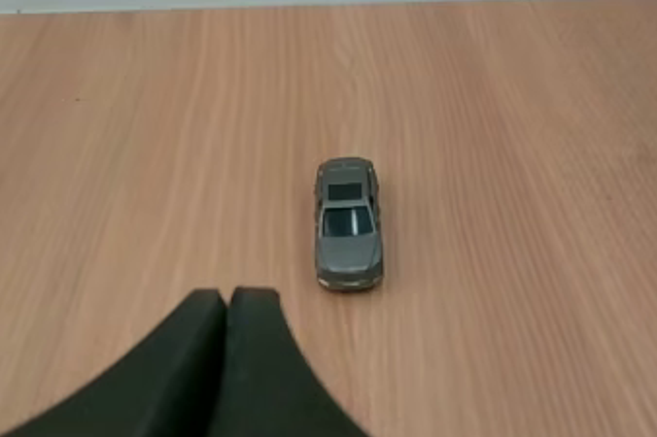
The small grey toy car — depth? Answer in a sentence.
From where the picture was taken, the small grey toy car is about 30.3 cm away.
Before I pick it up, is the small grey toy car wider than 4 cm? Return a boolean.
false
